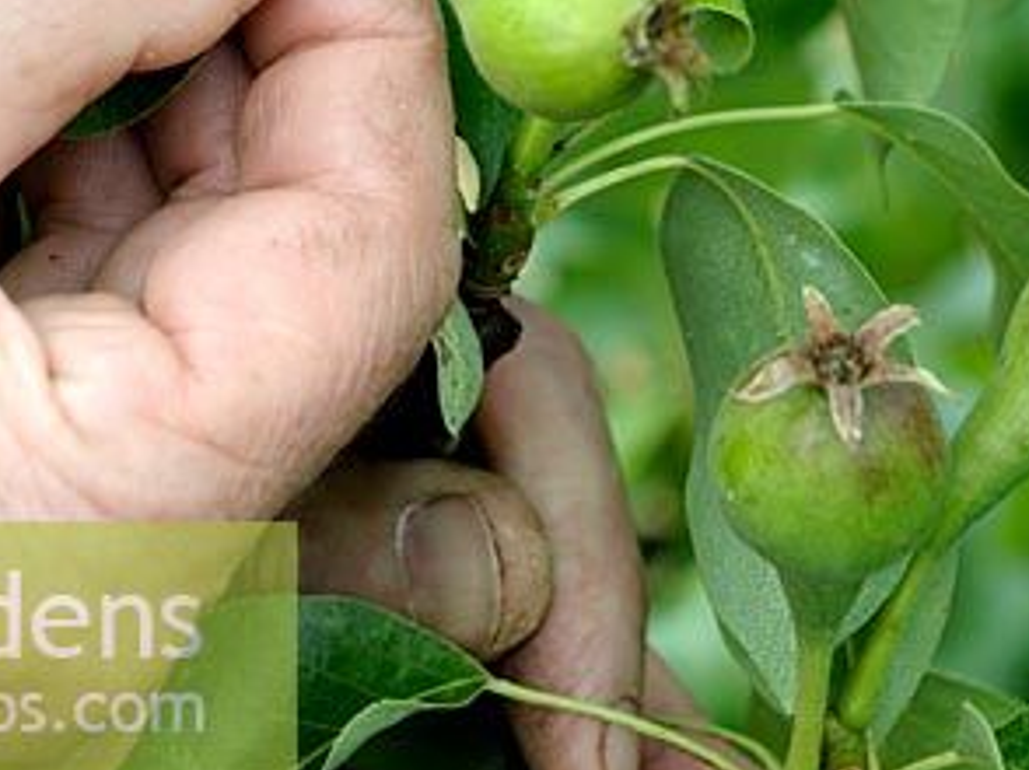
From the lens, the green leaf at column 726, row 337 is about 58.0 centimetres away.
